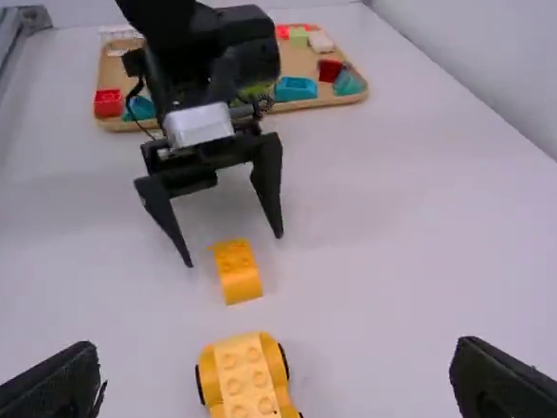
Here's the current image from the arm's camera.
Ranked by vertical place in the image, with rank 1 nearest the top edge, which of the orange-yellow block at <239, 272> or the yellow car has the higher-numbered rank?
=> The yellow car.
A horizontal line sweeps up the photo from the bottom edge. Which of the orange-yellow block at <239, 272> or the yellow car does it touch first?
=> The yellow car.
